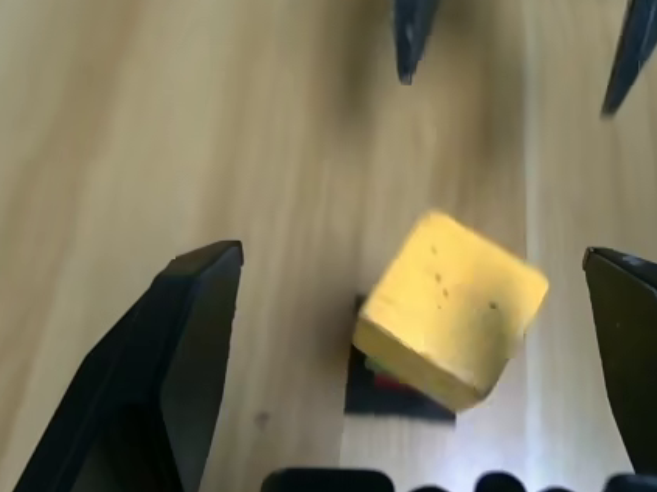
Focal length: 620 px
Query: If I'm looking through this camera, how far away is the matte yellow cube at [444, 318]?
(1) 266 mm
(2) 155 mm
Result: (2) 155 mm
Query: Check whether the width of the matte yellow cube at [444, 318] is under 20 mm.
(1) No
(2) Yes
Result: (1) No
